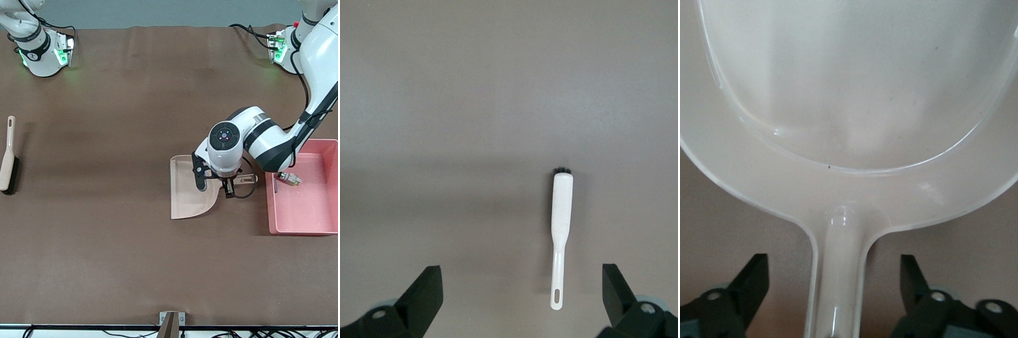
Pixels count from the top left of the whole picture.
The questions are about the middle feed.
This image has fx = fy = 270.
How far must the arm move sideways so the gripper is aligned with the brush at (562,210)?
About 5.8 centimetres right, I think.
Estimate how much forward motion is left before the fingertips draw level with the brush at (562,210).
Something like 37.8 centimetres.
